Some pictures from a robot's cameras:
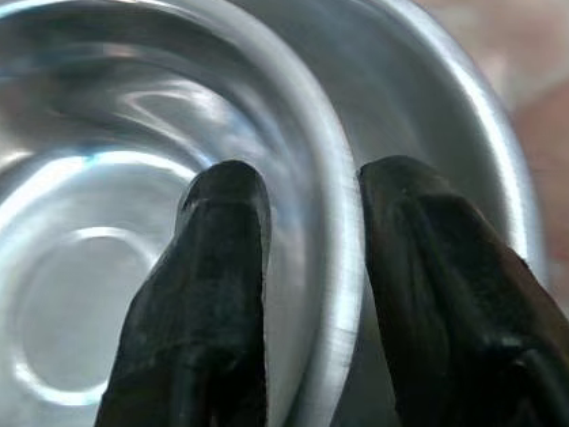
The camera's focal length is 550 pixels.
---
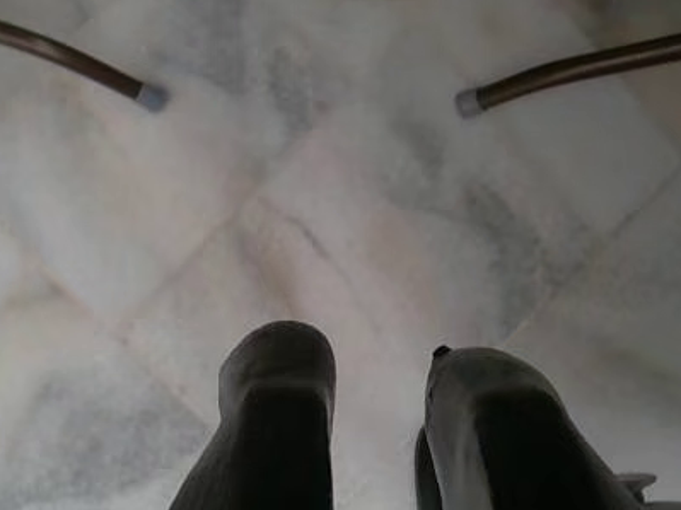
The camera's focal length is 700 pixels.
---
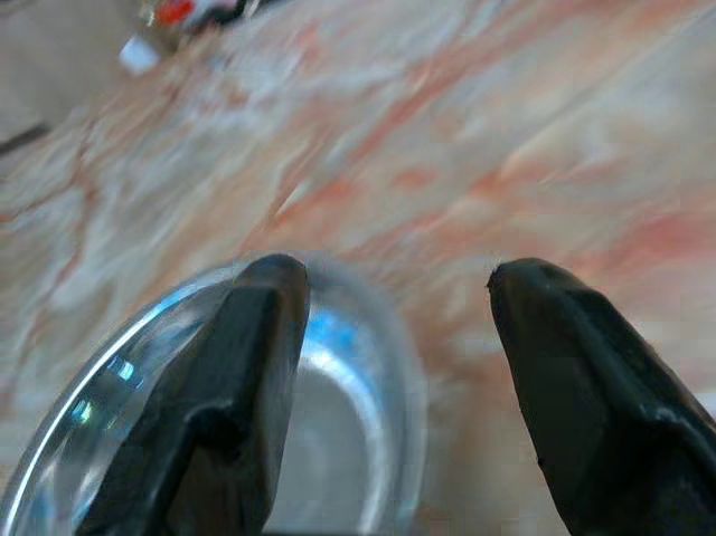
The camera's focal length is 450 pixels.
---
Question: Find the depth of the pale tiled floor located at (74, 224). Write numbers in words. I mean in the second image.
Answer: seventy centimetres

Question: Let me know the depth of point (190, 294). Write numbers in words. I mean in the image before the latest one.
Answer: sixty-eight centimetres

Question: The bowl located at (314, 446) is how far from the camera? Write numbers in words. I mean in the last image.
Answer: fifteen centimetres

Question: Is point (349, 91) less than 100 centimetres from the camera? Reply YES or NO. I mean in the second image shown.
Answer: YES

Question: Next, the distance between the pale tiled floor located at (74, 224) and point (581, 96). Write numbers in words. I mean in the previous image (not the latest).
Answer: fifty-two centimetres

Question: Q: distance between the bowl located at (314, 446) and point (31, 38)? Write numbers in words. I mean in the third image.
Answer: one hundred six centimetres

